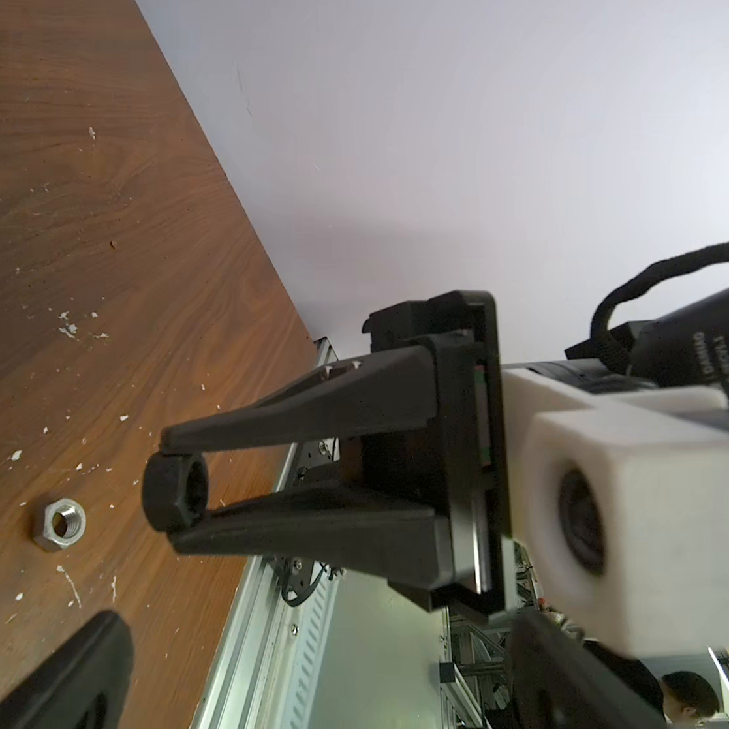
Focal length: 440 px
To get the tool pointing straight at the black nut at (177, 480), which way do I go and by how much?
Left: 0.038 meters, up: 0.008 meters.

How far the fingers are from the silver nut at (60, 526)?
0.211 meters.

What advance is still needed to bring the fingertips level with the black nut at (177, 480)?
0.033 meters.

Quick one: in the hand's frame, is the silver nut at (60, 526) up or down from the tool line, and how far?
Down: 0.096 meters.

